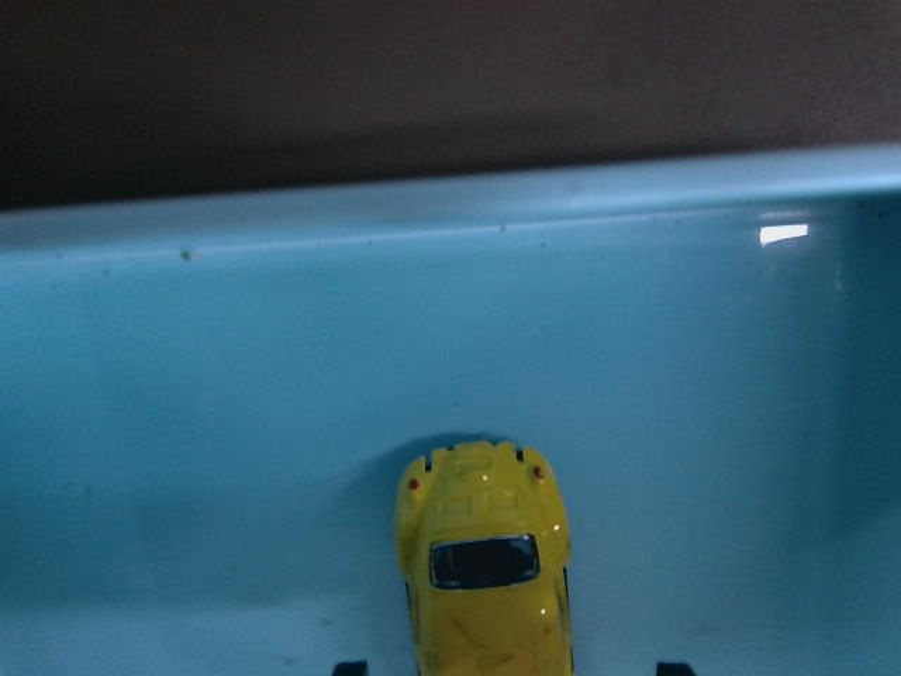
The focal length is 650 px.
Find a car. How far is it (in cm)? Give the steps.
Location: (480, 514)
Edges: (399, 561), (568, 557)
Size in the image = √((568 - 399)² + (561 - 557)²) = 169 px
True size ≈ 4.4 cm
Distance from the camera = focal length · true size / size in the image = 650 · 4.4 / 169 = 16.9 cm
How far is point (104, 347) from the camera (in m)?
0.18
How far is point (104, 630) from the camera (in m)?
0.20
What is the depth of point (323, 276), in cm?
17.8
